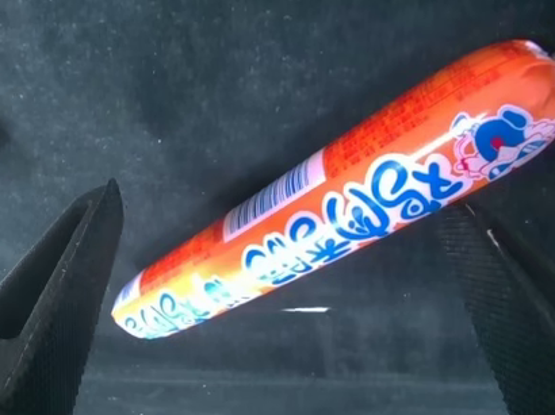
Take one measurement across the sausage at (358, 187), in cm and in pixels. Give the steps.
Actual size ≈ 2.6 cm
Edge pixels: (332, 143), (387, 235)
Apparent size = sqrt((387 - 332)^2 + (235 - 143)^2) = 107 px
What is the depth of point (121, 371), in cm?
26.2
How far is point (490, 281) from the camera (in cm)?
9.8
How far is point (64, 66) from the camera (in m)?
0.115
